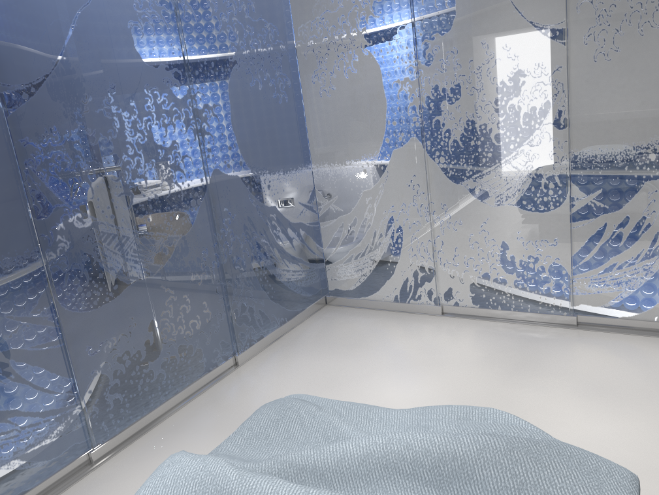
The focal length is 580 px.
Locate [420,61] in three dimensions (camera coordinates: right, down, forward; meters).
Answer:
(0.56, -1.14, 3.55)

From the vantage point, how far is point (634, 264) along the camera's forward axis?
328cm

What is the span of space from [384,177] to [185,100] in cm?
139

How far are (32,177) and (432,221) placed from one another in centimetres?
237

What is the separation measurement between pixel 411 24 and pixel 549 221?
1.44 m

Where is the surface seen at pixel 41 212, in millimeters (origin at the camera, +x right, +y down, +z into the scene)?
(-1245, -150, 2505)

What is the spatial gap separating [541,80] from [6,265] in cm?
284

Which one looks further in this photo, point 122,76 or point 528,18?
point 528,18

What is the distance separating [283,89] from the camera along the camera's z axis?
12.8 ft

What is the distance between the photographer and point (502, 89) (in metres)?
3.35

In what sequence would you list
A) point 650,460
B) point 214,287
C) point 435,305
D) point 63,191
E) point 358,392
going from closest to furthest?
1. point 650,460
2. point 63,191
3. point 358,392
4. point 214,287
5. point 435,305

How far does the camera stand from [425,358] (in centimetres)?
340

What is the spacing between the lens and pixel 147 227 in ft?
9.82

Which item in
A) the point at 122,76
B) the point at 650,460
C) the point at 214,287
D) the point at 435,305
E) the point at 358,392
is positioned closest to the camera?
the point at 650,460

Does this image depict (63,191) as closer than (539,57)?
Yes

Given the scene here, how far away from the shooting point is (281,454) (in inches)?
69.1

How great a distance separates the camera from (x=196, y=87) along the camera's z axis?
322 cm

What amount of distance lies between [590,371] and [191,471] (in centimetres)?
222

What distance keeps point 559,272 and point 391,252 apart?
1.10 m

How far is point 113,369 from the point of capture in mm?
2847

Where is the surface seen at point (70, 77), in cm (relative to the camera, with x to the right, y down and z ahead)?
(-116, -76, 260)

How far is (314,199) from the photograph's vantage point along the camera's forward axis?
14.0 ft

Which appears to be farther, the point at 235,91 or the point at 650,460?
the point at 235,91
